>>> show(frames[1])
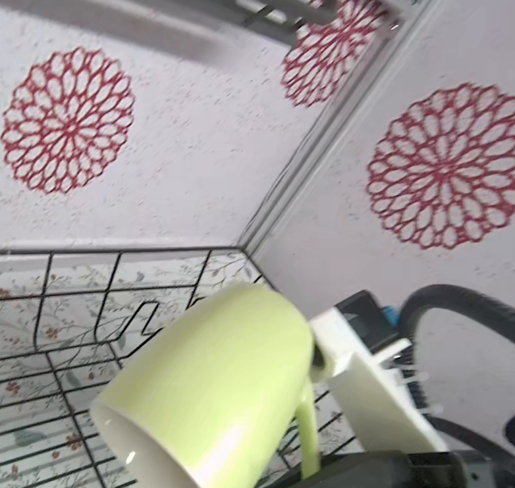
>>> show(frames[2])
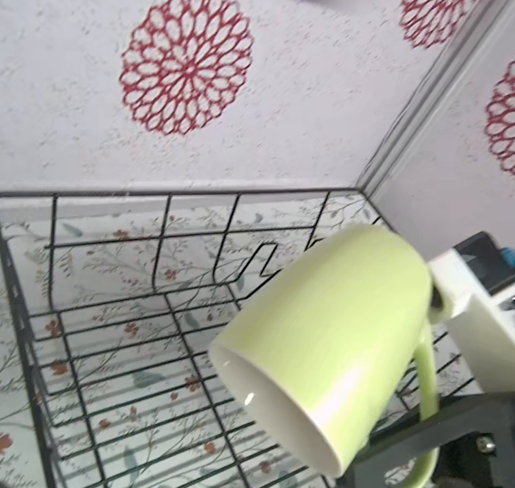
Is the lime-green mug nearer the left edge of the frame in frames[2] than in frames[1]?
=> no
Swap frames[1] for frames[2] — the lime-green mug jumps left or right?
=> right
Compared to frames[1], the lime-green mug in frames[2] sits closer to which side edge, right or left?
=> right
